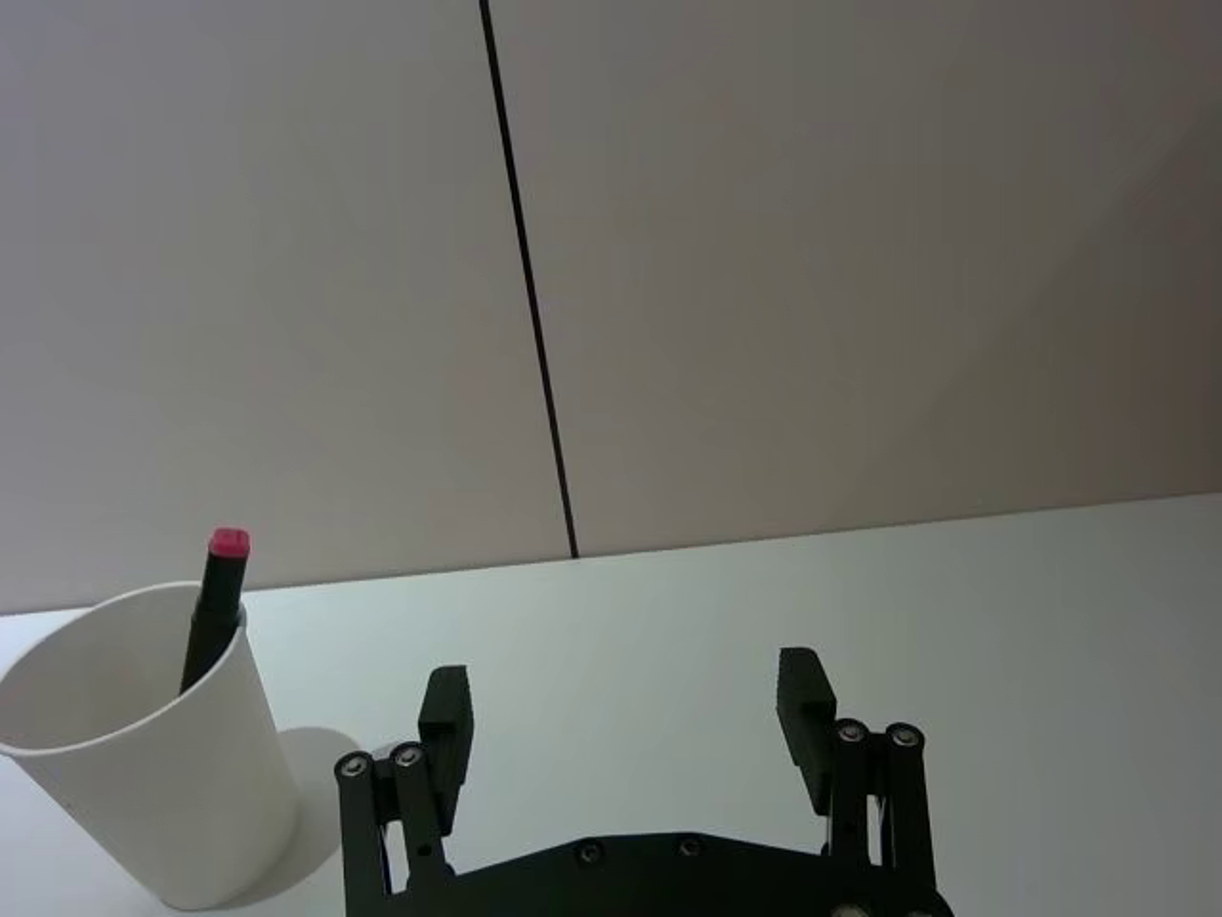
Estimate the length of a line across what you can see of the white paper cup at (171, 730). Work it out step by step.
Physical size ≈ 12.6 cm
Opposite edges: (64, 629), (287, 840)
Apparent size = √((287 - 64)² + (840 - 629)²) = 307 px
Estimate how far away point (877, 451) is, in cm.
46.1
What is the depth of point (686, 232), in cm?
39.2
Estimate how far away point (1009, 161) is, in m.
0.377
